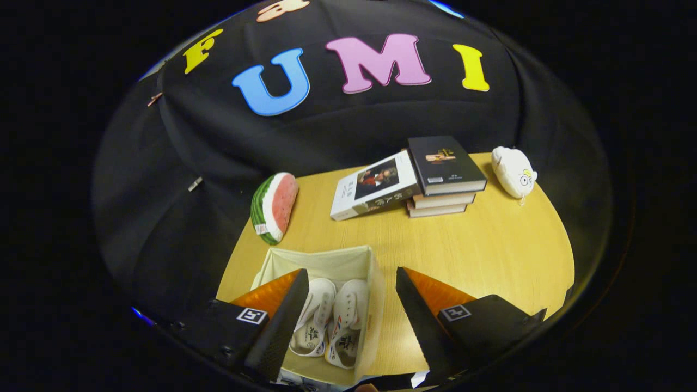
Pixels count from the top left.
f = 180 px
Input: Is point (243, 139) nearer to the point the photo was taken from than the table at (490, 256)?
Output: No.
Input: Say the depth of the white book at (375, 185).
Output: Maybe 18.7 inches.
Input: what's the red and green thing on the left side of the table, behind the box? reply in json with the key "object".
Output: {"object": "watermelon-slice toy"}
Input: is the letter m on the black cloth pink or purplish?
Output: yes, the m is a pinkish purple.
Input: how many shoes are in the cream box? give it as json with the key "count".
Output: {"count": 2}
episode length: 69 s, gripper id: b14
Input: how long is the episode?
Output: 69 s
